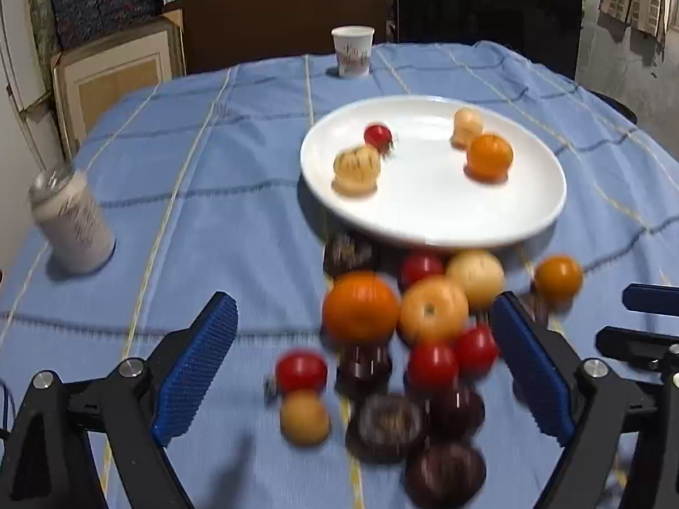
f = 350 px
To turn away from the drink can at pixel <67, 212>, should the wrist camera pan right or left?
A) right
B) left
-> A
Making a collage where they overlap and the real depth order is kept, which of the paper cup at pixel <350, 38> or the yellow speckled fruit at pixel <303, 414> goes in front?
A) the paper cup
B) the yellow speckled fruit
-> B
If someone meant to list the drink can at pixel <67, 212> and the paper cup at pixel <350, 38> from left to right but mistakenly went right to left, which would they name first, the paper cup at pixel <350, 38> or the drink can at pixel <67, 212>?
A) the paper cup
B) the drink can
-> A
